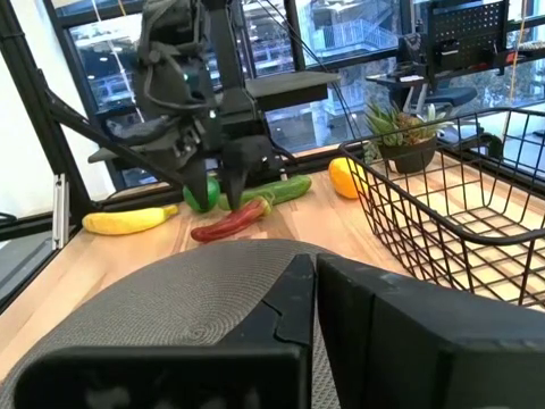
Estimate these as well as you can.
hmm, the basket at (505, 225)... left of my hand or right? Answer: right
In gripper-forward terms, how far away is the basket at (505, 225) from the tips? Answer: around 307 millimeters
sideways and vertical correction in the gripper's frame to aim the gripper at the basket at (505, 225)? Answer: 261 millimeters right; 122 millimeters down
